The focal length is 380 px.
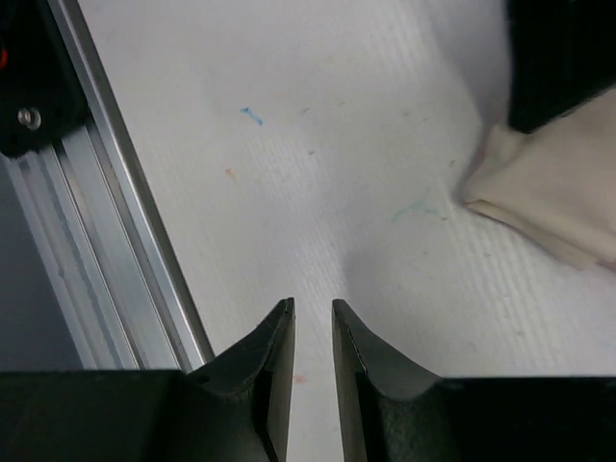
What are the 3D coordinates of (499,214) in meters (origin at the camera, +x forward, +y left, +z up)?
(0.191, -0.093, 0.012)

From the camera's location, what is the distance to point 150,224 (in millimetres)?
241

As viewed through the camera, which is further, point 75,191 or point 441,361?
point 75,191

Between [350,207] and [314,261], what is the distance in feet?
0.12

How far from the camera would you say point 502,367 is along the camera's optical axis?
0.20 metres

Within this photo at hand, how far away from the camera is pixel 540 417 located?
32mm

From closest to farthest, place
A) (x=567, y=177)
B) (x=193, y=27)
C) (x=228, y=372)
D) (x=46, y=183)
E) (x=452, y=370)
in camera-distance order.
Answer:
(x=228, y=372), (x=567, y=177), (x=452, y=370), (x=193, y=27), (x=46, y=183)

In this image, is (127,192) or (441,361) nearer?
(441,361)

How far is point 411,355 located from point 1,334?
286mm

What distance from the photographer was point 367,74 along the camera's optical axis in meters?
0.21

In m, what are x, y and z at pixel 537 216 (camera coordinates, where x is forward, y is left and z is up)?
(0.182, -0.108, 0.010)

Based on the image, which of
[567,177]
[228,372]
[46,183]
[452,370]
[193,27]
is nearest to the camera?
[228,372]

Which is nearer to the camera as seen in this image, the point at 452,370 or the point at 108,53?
the point at 452,370

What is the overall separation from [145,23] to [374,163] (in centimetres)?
17.0

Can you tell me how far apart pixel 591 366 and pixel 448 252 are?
9.0cm

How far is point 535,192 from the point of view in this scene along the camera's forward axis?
18.2 cm

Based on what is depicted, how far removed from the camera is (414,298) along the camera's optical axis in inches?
8.17

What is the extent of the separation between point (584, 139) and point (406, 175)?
0.273 ft

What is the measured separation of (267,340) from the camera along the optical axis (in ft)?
0.32

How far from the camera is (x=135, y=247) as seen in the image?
0.798 feet

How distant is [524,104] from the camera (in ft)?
0.54

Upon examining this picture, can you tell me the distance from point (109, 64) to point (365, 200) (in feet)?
0.62

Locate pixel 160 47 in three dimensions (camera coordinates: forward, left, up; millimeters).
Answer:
(233, 97, 118)
